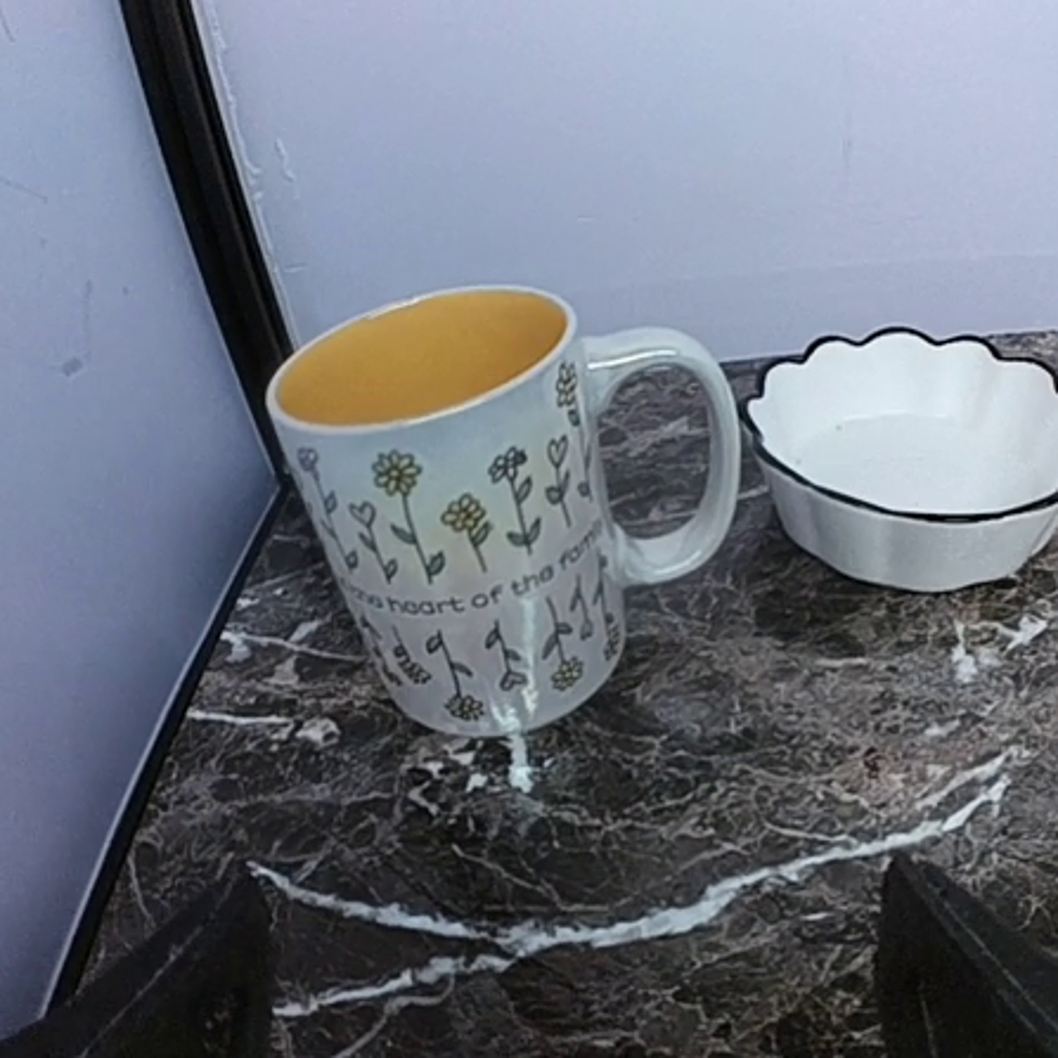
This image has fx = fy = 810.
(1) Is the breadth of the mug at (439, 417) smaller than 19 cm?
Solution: yes
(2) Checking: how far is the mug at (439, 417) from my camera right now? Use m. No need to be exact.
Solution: 0.18 m
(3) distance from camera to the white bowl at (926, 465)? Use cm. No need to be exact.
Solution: 31 cm
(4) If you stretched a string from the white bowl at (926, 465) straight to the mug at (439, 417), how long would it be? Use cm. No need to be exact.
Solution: 22 cm
